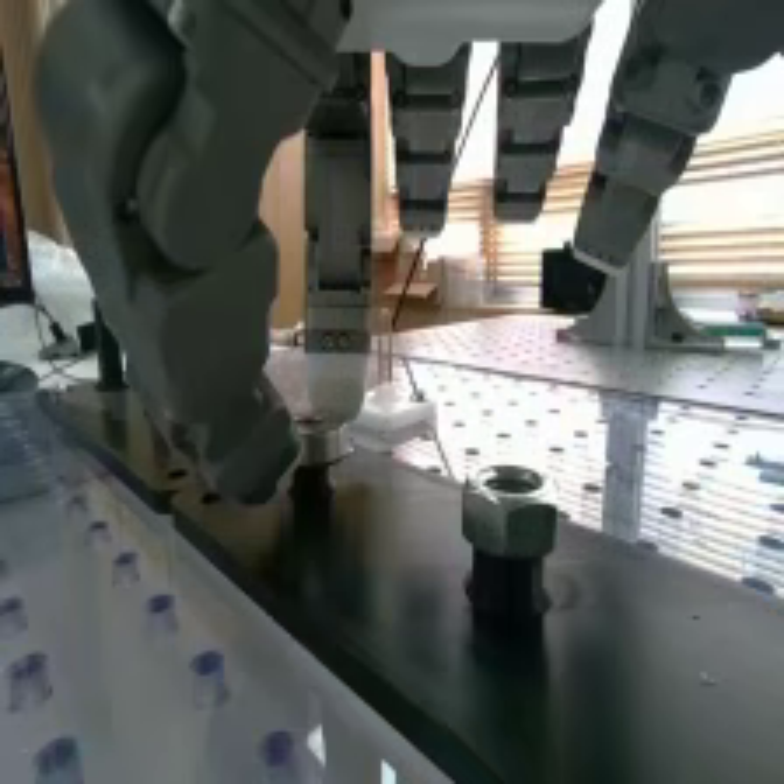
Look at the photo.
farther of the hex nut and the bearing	bearing
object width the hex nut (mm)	18
